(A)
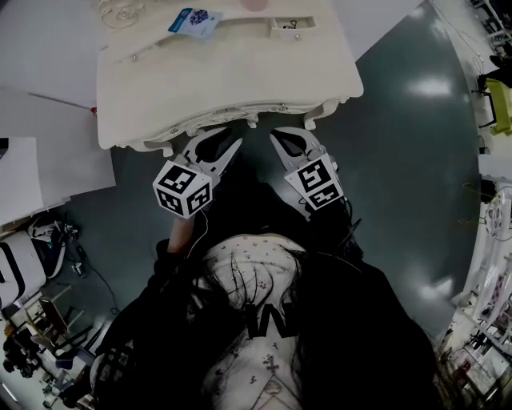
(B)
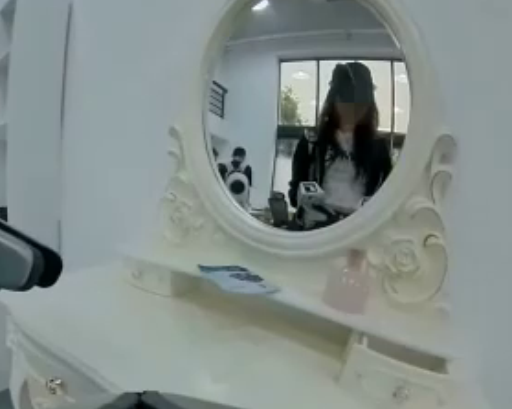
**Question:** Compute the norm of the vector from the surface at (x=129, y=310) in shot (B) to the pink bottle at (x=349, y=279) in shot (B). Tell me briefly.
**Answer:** Looks like 16.7in.

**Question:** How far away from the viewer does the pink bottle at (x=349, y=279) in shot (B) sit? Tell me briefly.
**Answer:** I'd say 19.1in.

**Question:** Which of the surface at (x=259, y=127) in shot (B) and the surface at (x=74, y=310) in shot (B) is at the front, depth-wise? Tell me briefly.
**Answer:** The surface at (x=74, y=310) in shot (B) is closer to the camera.

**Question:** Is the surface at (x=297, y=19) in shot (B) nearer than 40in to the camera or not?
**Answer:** Yes

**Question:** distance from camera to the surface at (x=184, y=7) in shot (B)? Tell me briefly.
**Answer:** About 28.3in.

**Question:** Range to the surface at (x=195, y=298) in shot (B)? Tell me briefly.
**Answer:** It's roughly 24.5in from the lens.

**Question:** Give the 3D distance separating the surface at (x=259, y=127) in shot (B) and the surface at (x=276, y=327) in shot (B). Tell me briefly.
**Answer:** roughly 17.4in

